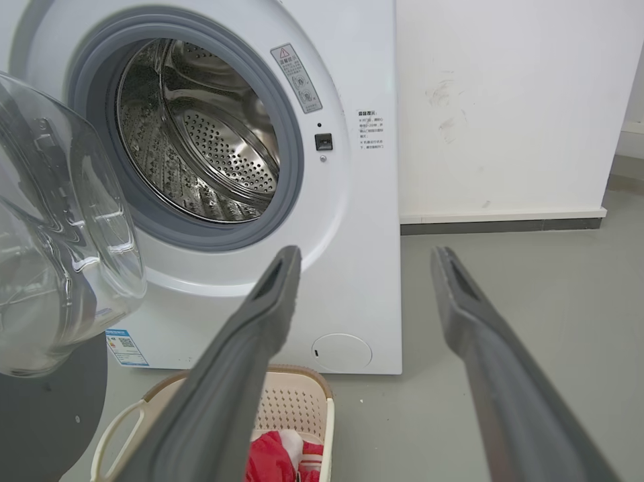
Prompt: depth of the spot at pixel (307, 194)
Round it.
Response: About 49 centimeters from the camera.

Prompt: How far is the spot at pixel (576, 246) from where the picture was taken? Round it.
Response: Depth: 94 centimeters.

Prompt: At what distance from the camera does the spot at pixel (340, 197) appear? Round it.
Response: That's 48 centimeters.

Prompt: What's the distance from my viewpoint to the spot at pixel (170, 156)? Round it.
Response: 85 centimeters from the camera.

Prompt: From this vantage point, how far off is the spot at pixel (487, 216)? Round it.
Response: It's 104 centimeters away.

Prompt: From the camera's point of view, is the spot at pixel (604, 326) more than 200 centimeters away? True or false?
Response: False

